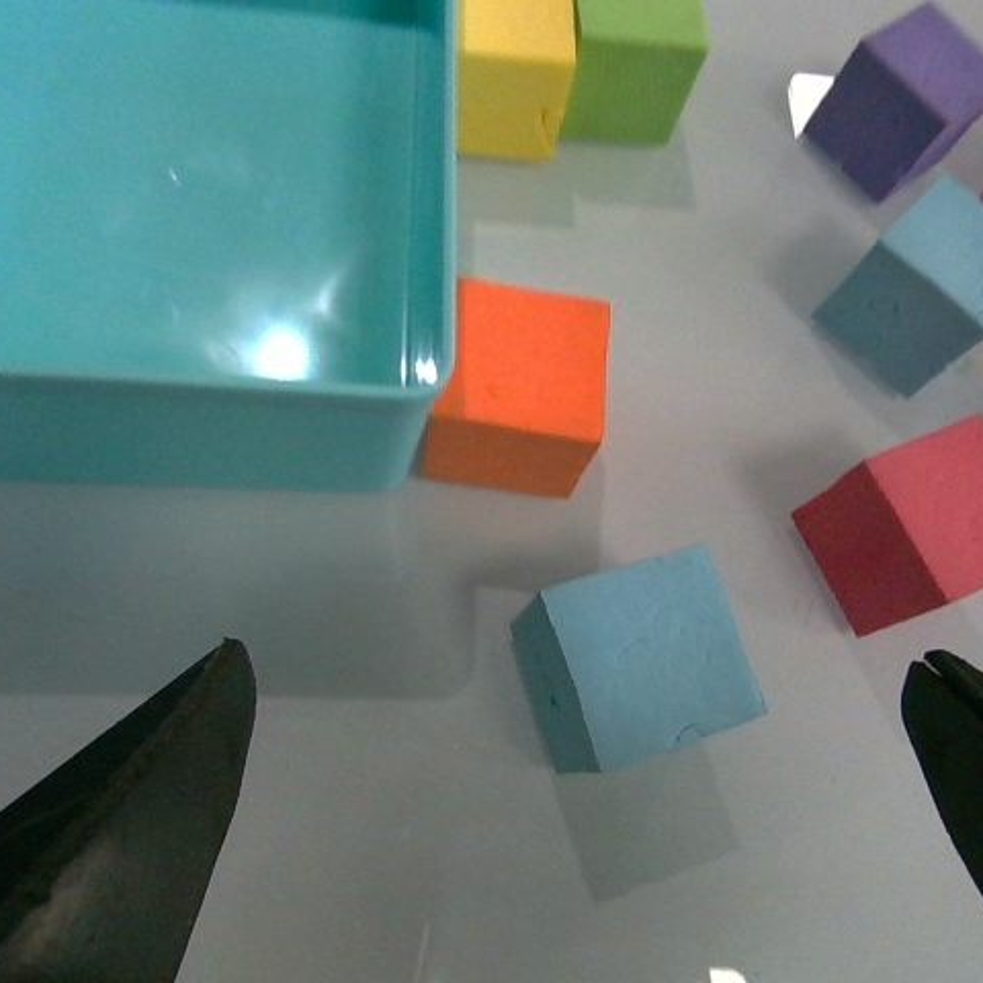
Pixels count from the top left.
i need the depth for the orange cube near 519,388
28.8 centimetres
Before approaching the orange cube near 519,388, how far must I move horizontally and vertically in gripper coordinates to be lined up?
left by 0.1 centimetres, then down by 4.0 centimetres
